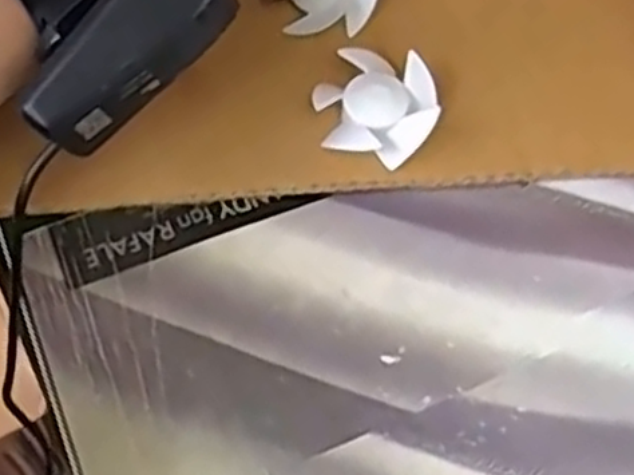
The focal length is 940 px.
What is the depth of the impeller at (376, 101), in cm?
35.5
